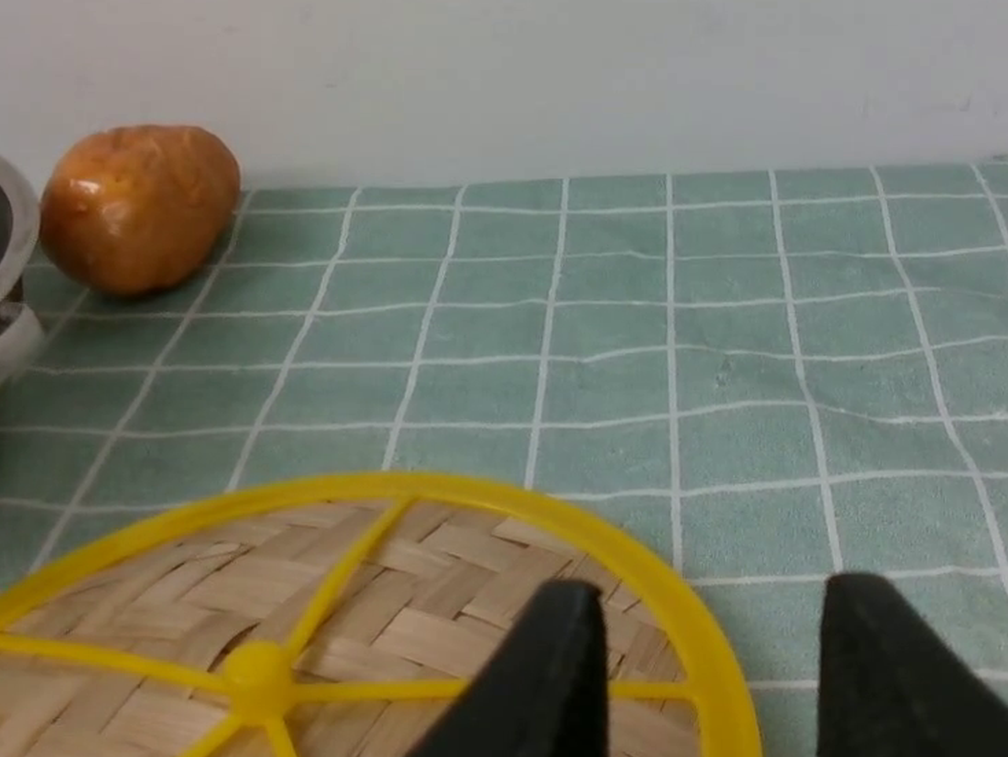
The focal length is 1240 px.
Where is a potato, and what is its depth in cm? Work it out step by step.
Location: (136, 206)
Endpoints: (140, 125), (140, 296)
Span in pixels = 296 - 125 = 171 px
Physical span: about 6.8 cm
Distance from the camera = focal length * physical span / span in pixels = 1240 * 6.8 / 171 = 49.3 cm
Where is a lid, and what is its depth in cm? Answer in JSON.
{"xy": [261, 667], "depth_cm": 28.6}
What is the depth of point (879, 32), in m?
0.54
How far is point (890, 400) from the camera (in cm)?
42.7
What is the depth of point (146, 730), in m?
0.28
